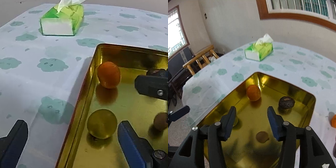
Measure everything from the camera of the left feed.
Q: How far is the green tissue box at <63, 21> from where the picture was taken?
A: 38.1 centimeters
Q: Of the gold tray at <137, 54> and the small brown fruit at <161, 121>, which is a longer way from the camera?
A: the gold tray
Q: how far away is the surface at <93, 45> from the surface at <65, 94>
A: 16.8 centimeters
Q: Which of these is closer to the viewer: the surface at <93, 45> or the surface at <139, 130>?
A: the surface at <139, 130>
Q: I want to know how far the surface at <66, 24> is from the camera.
A: 38.5 centimeters
Q: Which one's nearer, the yellow-green fruit at <102, 124> or the surface at <65, 94>?
A: the yellow-green fruit at <102, 124>
Q: Quick one: depth of the surface at <138, 43>?
A: 37.4 centimeters
